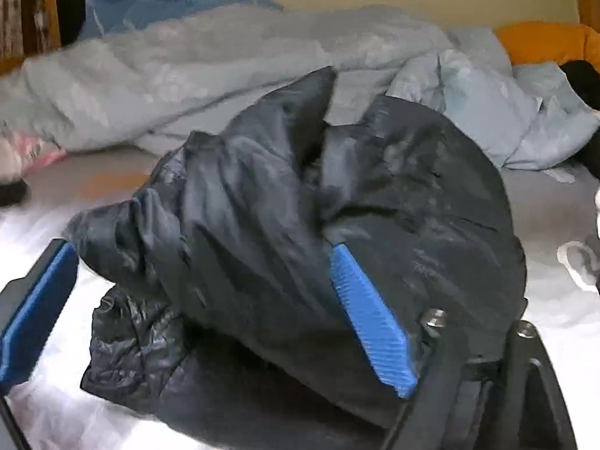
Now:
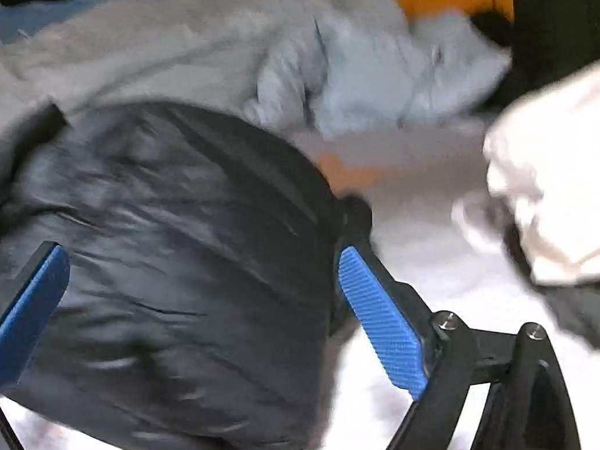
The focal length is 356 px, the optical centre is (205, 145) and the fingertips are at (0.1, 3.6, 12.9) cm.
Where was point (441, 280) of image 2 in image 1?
[553, 314]
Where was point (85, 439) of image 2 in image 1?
out of view
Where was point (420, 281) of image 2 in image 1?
[534, 313]
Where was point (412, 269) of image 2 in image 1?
[531, 302]
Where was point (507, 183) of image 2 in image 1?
out of view
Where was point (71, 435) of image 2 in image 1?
out of view
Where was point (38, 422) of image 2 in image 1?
[198, 447]
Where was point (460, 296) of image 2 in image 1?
[569, 327]
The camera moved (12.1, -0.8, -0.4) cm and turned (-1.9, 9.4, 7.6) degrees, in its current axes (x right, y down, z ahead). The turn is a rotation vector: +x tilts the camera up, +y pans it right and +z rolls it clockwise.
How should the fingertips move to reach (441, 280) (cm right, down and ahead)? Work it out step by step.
In image 1: (553, 314)
Lens distortion: too large to triangulate
Depth: about 25.7 cm
Right of the camera: about 21.7 cm
Down from the camera: about 12.3 cm
Offset = (right, down, depth) - fingertips = (21.7, 12.3, 25.7) - (0.1, 3.6, 12.9) = (21.6, 8.7, 12.8) cm
If I closed now, would that point be between the fingertips? no
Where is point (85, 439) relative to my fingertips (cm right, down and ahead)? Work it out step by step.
In image 1: out of view, so can't triangulate
Depth: about 17.9 cm
Right of the camera: about -8.6 cm
Down from the camera: about 21.1 cm
Offset = (right, down, depth) - fingertips = (-8.6, 21.1, 17.9) - (0.1, 3.6, 12.9) = (-8.7, 17.5, 5.0) cm
If I closed now, would that point be between the fingertips? no
